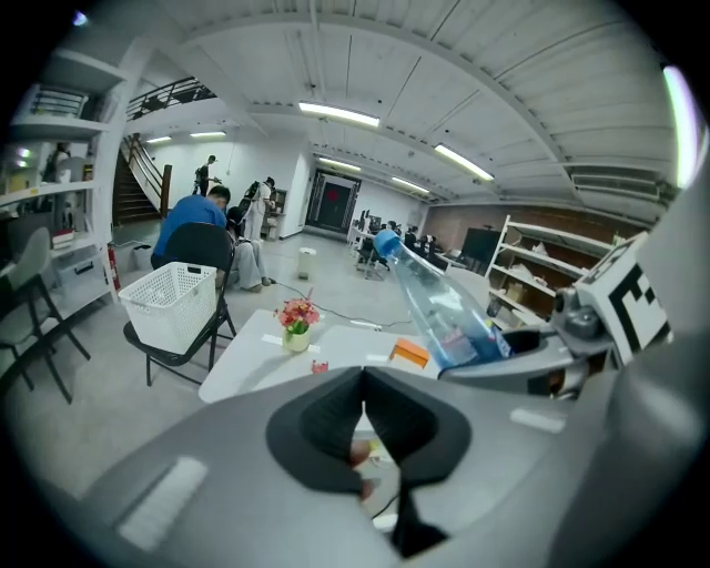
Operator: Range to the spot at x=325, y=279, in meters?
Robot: Roughly 2.50 m.
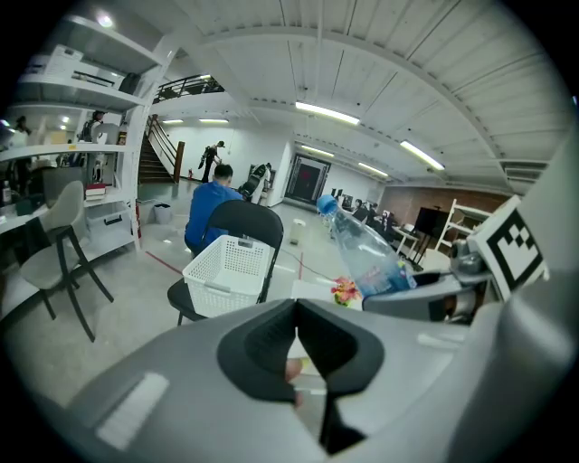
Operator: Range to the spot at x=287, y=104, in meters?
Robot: Roughly 2.48 m.
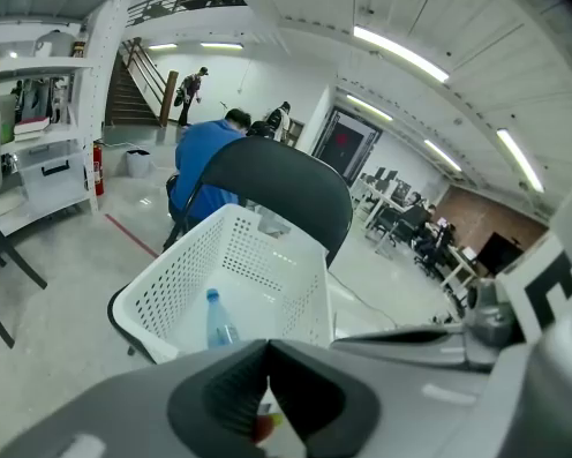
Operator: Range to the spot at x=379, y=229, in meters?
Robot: Roughly 3.74 m.
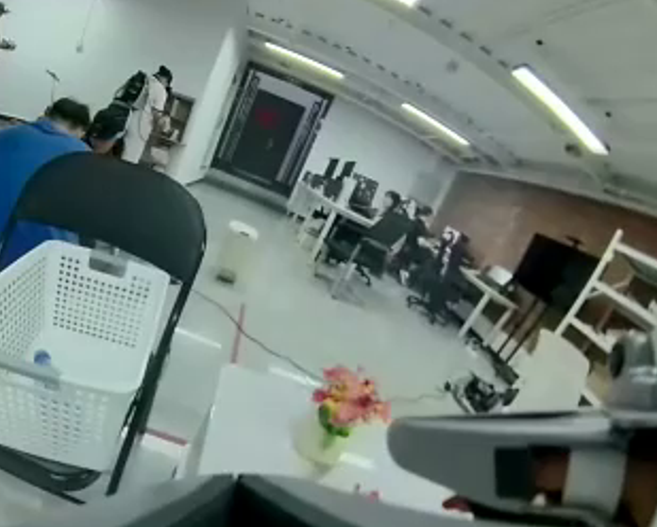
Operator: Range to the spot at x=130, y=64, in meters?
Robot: Roughly 3.36 m.
